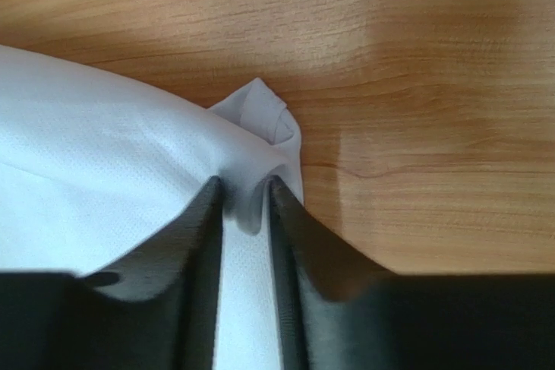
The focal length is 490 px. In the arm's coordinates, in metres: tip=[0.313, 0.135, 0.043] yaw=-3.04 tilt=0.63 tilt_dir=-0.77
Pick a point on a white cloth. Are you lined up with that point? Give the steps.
White cloth: at (11, 161)
Spot straight below the gripper: (248, 183)
Error right in the image: about -0.085 m
Error up in the image: about -0.003 m
Image right, in the arm's axes = (cos(yaw), sin(yaw)) = (cos(-3.04), sin(-3.04)) = (-0.995, -0.101)
Image up, in the arm's axes = (-sin(yaw), cos(yaw)) = (0.101, -0.995)
Move = error right * image right + error up * image up = -0.085 * (-0.995, -0.101) + (-0.003) * (0.101, -0.995) = (0.084, 0.012) m
New position = tip + move = (0.313, 0.135) + (0.084, 0.012) = (0.397, 0.147) m
Distance to move = sqrt(0.084^2 + 0.012^2) = 0.085 m
Lined up (within 0.02 m)? 0.085 >= 0.02, so no
